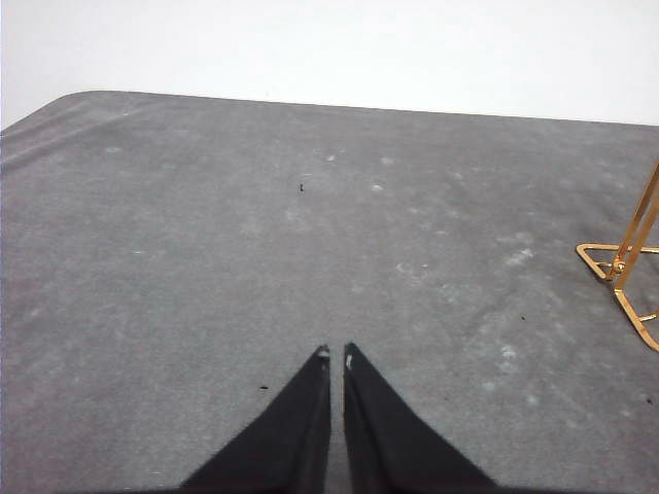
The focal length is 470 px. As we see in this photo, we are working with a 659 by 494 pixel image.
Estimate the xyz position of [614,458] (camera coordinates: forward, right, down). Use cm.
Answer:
(23.7, 14.0, 10.7)

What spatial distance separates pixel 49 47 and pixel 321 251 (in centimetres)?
55.3

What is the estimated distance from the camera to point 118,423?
23.5 cm

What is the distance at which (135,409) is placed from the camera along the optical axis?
0.797 ft

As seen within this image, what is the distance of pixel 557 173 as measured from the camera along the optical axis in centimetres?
53.9

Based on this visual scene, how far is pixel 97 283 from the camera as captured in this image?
0.323 m

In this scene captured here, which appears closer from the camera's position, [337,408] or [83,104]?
[337,408]

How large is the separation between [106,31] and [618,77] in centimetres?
72.9

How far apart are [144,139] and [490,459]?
19.17 inches

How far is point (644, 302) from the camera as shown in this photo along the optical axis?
13.69 inches

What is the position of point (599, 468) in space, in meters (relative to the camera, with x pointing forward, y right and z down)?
(0.232, 0.130, 0.110)

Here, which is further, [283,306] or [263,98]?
[263,98]

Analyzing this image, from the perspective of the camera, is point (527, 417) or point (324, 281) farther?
point (324, 281)

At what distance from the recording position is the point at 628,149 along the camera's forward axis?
0.623 meters

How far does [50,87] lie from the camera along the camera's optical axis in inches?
26.84

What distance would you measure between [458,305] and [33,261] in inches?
12.05

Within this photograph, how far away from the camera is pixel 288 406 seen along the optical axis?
9.1 cm

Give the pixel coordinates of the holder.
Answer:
(624,257)
